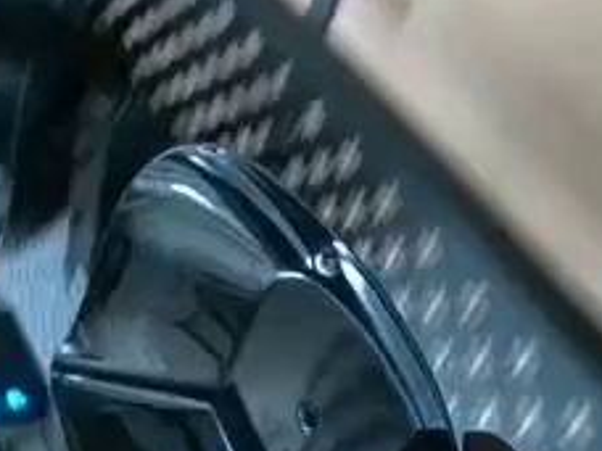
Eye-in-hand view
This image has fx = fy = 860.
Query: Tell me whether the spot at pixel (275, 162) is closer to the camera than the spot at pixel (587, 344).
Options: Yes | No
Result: No
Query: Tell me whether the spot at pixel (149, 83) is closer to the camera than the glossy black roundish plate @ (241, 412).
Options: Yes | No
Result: No
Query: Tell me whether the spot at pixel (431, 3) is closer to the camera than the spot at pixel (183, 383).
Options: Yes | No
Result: No
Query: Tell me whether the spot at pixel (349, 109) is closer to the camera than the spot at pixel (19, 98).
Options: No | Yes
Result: Yes
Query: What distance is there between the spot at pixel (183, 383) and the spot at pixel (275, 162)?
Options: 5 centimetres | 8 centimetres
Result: 8 centimetres
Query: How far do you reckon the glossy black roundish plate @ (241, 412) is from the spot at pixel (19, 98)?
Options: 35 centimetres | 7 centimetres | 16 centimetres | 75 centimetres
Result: 16 centimetres
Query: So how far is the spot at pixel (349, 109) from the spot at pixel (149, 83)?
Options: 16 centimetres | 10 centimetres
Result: 10 centimetres
